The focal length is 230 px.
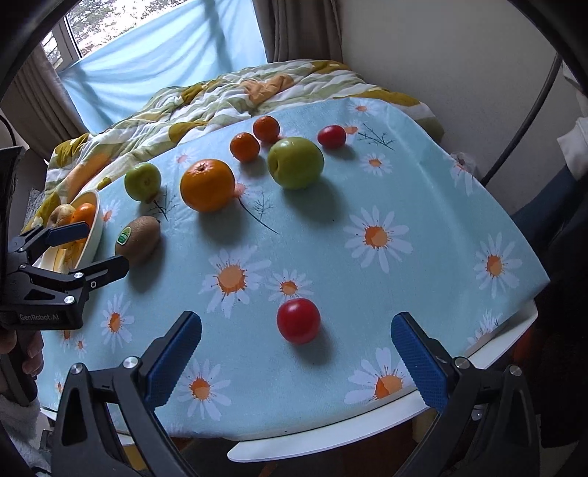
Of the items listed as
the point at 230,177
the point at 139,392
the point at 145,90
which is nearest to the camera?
the point at 139,392

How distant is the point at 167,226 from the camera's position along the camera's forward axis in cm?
23.1

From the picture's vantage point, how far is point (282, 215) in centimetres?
21.8

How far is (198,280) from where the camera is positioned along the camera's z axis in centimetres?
19.6

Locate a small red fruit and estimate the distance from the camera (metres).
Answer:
(298, 320), 0.147 metres

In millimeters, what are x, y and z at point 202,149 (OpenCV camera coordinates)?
(-136, -150, 291)

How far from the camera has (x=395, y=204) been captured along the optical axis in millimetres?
210

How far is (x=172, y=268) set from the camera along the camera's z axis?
0.205 meters

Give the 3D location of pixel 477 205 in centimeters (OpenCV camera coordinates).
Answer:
(17.0, -4.2, 15.6)

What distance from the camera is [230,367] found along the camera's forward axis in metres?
0.158

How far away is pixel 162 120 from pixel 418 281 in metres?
1.097

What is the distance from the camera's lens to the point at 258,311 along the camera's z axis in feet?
0.584

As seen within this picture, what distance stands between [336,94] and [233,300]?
738mm

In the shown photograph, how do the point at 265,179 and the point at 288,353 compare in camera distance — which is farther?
the point at 265,179

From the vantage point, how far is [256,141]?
9.53 inches

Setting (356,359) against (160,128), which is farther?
(160,128)

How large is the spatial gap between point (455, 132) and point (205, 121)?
34.78 inches

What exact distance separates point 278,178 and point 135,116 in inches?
41.90
